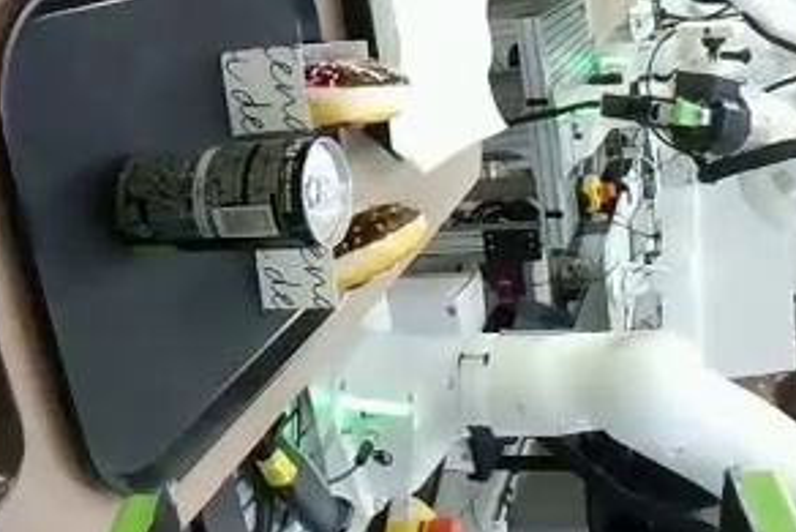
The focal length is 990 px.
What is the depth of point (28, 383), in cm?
41.3
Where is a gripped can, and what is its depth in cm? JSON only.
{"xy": [284, 186], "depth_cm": 43.5}
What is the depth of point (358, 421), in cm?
103.5
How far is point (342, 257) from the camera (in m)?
0.60
